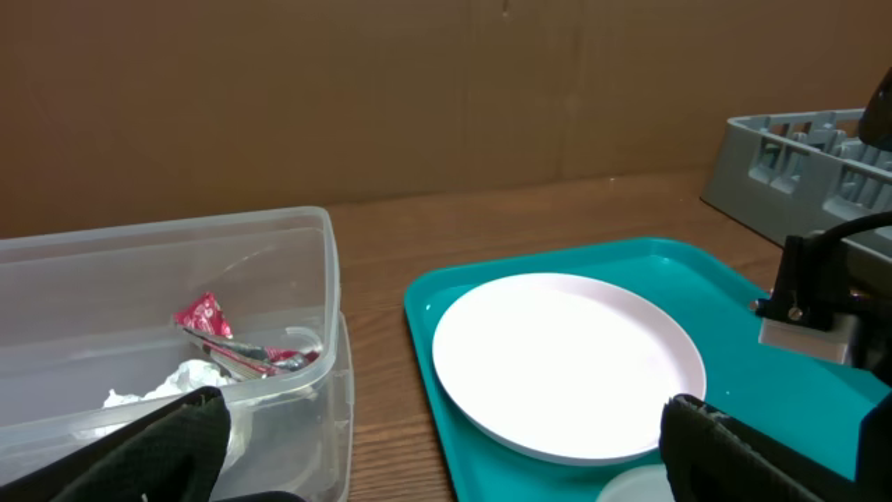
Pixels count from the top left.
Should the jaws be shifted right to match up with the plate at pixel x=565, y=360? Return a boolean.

True

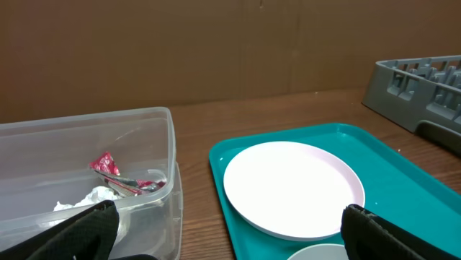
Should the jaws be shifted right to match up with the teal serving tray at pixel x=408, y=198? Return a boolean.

True

